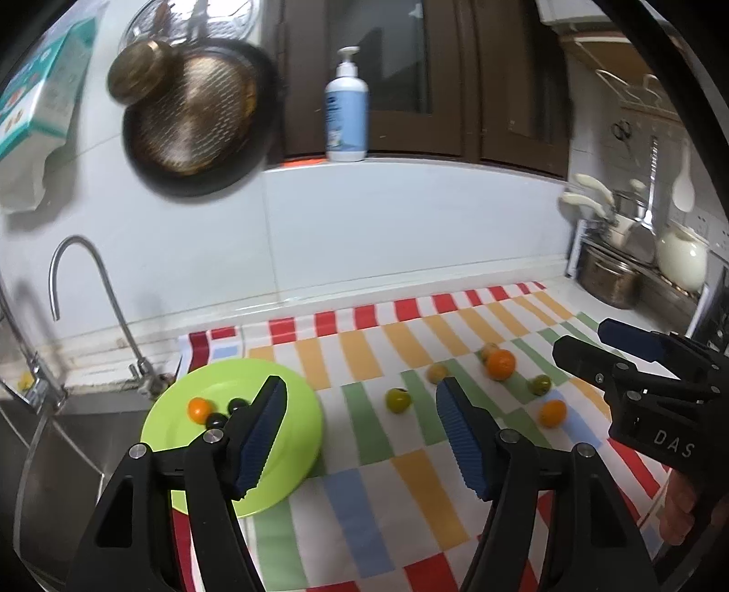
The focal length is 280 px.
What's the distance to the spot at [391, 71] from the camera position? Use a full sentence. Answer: The z-distance from the camera to the spot at [391, 71] is 14.1 inches.
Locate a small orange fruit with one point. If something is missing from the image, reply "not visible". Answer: [198, 408]
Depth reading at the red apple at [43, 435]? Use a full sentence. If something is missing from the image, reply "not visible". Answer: not visible
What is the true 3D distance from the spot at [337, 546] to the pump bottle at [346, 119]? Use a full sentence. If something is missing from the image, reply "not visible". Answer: Between the spot at [337, 546] and the pump bottle at [346, 119], the distance is 19.2 inches.
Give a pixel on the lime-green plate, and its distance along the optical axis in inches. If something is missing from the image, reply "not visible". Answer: [291, 424], 10.7 inches
